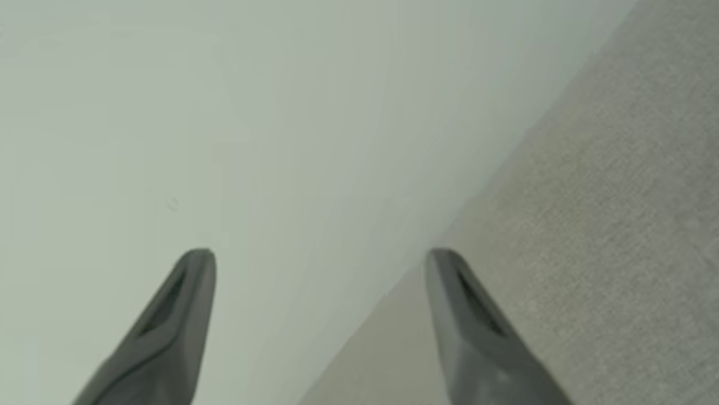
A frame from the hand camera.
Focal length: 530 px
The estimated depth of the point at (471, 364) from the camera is 0.08 metres.
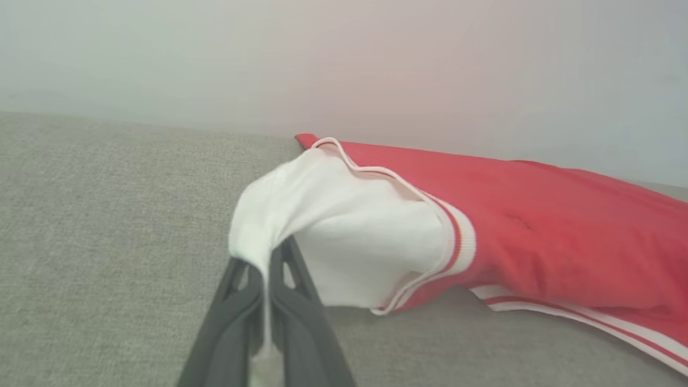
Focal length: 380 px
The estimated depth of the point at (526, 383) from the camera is 0.19 metres.
